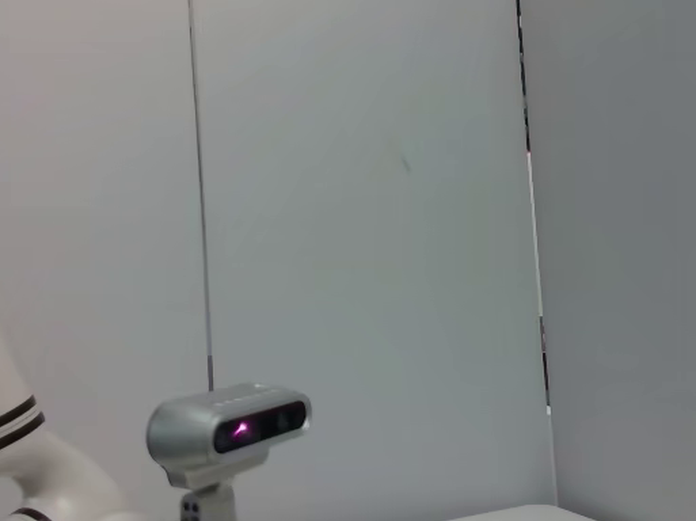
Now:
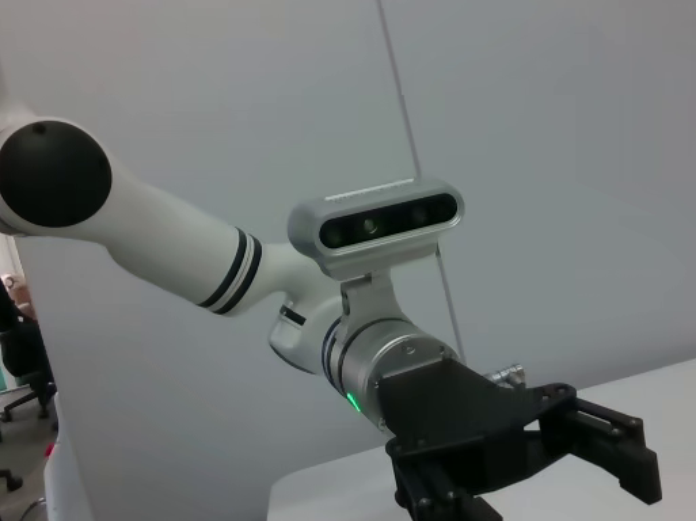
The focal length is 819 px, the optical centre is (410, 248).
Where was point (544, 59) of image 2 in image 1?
[339, 229]
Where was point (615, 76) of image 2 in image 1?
[396, 256]
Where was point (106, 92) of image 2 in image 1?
out of view
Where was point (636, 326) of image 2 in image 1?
[383, 486]
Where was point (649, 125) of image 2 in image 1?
[418, 304]
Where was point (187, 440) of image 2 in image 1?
out of view
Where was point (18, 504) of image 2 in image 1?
out of view
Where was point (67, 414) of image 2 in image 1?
out of view
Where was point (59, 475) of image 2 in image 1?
out of view
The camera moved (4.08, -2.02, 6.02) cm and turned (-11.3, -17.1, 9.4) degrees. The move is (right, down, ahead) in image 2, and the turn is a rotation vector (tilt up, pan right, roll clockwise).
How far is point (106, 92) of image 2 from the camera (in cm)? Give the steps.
In image 1: out of view, so can't triangulate
Depth by eye ~ 81.3 cm
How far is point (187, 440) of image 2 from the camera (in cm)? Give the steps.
In image 1: out of view, so can't triangulate
Depth by eye ~ 85.5 cm
